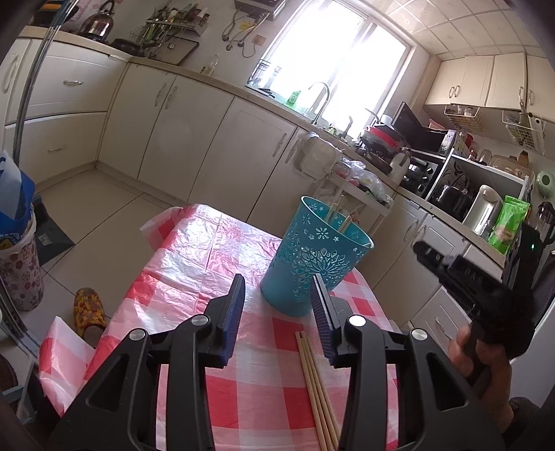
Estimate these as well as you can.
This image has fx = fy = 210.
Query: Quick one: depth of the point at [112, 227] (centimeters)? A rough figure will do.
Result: 78 centimeters
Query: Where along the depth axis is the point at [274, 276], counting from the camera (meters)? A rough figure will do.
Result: 0.32 meters
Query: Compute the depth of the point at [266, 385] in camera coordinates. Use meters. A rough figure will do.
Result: 0.19 meters
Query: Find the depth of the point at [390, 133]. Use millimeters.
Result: 1358 millimeters
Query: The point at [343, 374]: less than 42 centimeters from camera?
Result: yes
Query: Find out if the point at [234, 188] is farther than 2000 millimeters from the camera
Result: no
